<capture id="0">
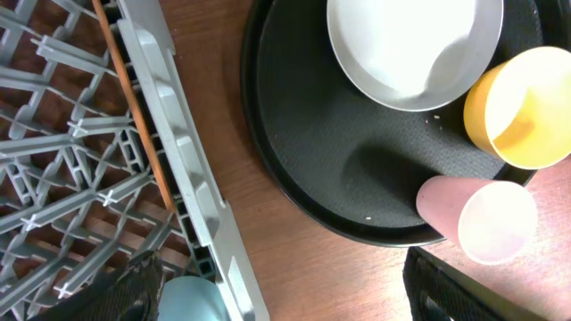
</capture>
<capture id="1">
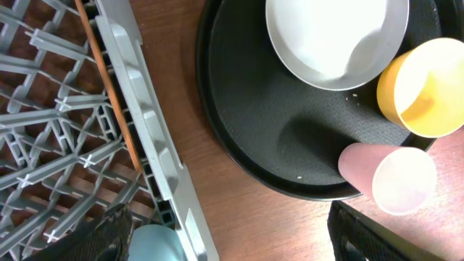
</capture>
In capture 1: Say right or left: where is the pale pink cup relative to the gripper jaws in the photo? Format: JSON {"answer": "right"}
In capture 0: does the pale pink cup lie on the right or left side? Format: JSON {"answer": "right"}
